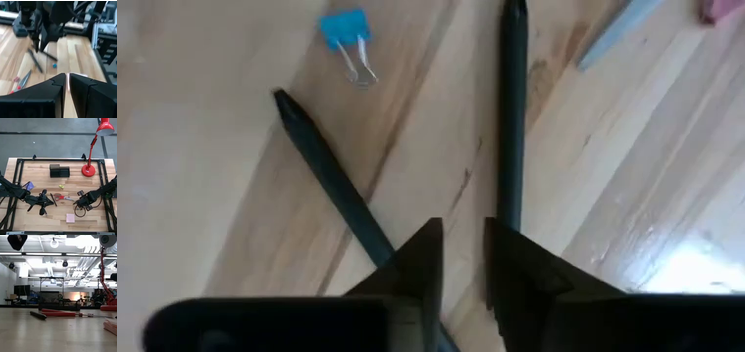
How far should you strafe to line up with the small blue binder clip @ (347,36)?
left: 41 millimeters
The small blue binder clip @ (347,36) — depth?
107 millimeters
